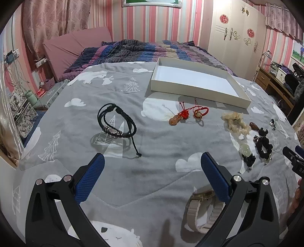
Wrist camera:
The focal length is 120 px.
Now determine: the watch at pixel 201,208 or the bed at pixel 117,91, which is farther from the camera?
The bed is farther.

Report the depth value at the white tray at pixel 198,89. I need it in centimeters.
29.3 cm from the camera.

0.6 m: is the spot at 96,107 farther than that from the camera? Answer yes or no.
no

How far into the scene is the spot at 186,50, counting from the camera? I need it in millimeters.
The camera is 1646 mm from the spot at 186,50.

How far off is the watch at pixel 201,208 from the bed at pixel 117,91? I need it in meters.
Around 0.334 m.

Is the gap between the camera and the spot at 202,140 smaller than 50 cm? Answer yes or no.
yes

